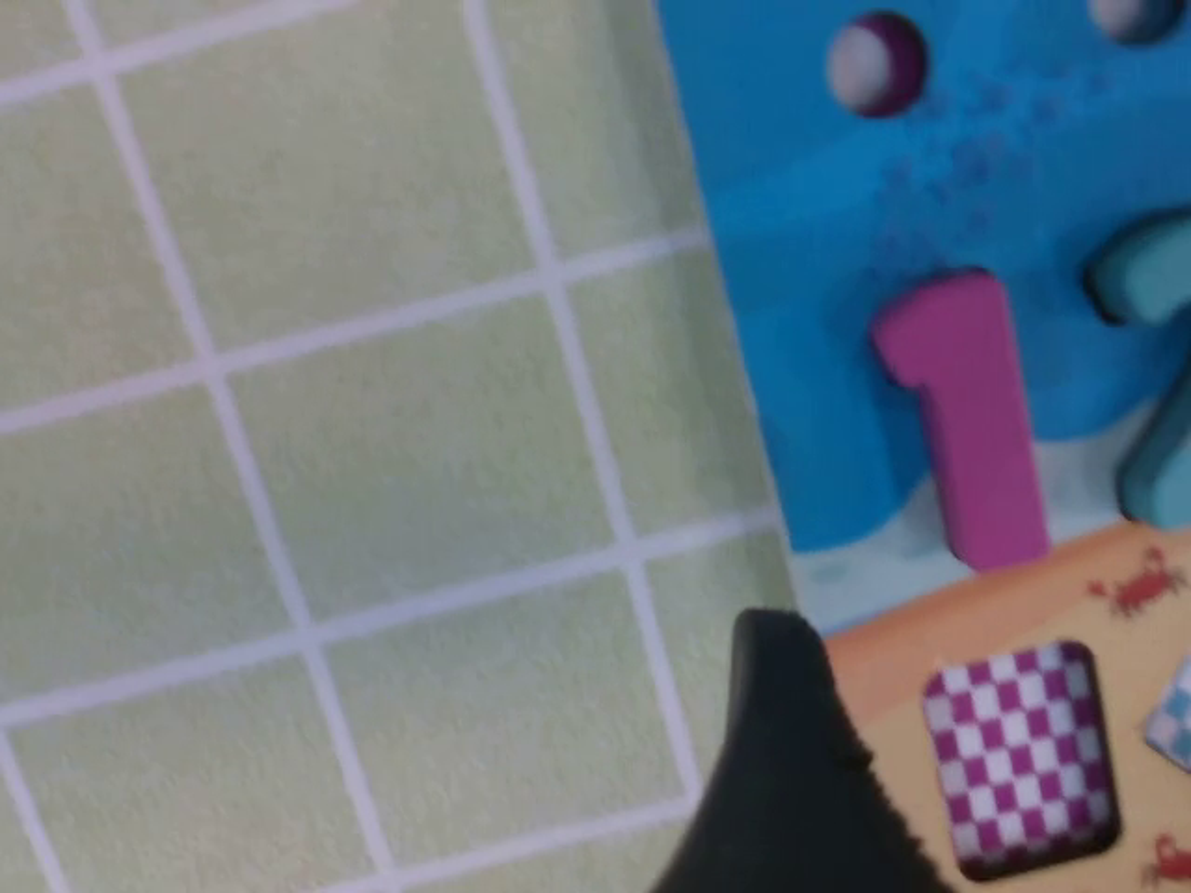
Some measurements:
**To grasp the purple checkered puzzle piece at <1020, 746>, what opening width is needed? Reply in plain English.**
The real-world width of the purple checkered puzzle piece at <1020, 746> is close to 23 millimetres.

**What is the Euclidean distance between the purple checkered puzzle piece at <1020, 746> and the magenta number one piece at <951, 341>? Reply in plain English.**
In the real scene, the purple checkered puzzle piece at <1020, 746> and the magenta number one piece at <951, 341> are separated by 61 millimetres, point to point.

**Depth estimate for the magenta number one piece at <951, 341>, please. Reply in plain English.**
The z-distance from the camera to the magenta number one piece at <951, 341> is 145 millimetres.

